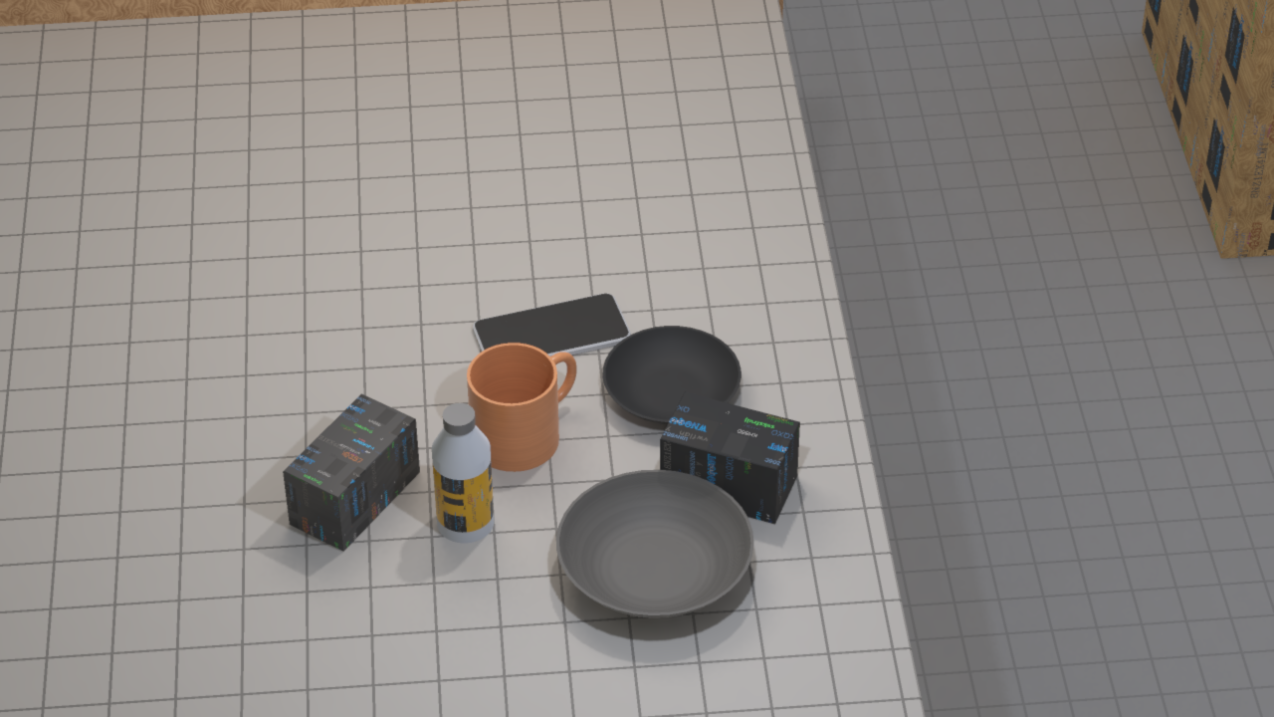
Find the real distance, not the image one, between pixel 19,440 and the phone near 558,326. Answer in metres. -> 0.55 m
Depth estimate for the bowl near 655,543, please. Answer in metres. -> 2.77 m
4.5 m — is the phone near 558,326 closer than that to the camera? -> yes
